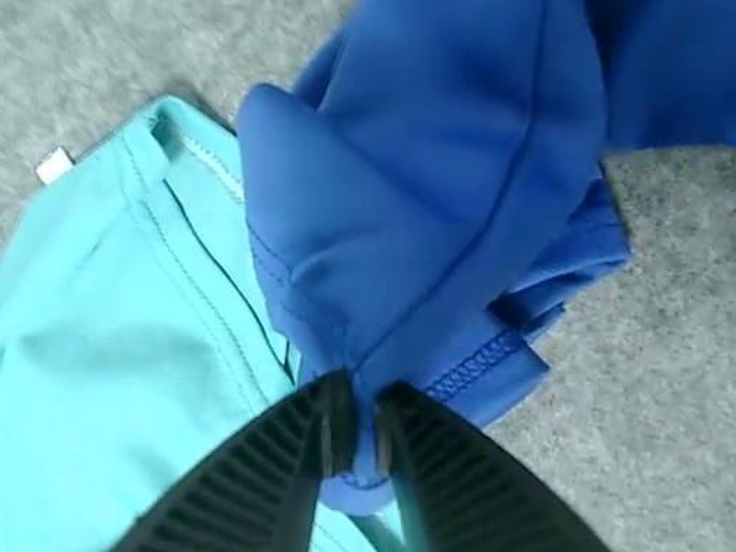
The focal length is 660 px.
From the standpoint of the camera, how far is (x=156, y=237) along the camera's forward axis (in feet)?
0.68

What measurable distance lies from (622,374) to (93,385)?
16.8 centimetres

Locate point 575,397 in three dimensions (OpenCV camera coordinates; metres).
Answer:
(0.067, 0.039, 0.211)

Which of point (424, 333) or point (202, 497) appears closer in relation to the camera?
point (202, 497)

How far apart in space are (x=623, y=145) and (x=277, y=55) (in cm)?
10.0

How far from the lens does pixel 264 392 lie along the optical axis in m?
0.21

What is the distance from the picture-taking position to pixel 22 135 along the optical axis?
211mm

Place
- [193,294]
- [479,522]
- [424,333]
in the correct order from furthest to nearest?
1. [193,294]
2. [424,333]
3. [479,522]

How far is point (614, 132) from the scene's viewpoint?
0.557 ft

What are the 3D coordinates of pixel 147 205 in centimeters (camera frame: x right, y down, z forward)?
(-6.7, -2.2, 20.4)

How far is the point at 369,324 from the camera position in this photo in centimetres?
13.7

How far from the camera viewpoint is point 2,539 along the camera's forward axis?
9.69 inches

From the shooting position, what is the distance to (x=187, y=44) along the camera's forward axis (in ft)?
0.64

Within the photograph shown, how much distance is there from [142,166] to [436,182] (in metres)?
0.10

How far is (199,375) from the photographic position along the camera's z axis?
21.1cm

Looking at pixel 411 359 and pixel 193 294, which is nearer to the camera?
pixel 411 359

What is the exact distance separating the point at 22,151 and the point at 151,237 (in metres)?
0.05

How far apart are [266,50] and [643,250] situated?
12.5cm

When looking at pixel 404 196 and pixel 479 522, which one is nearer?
pixel 479 522

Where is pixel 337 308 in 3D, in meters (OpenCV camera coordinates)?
(-0.006, 0.007, 0.141)

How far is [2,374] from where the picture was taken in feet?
0.73

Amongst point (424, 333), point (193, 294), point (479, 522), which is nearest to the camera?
point (479, 522)

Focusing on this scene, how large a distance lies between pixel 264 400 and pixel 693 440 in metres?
0.14
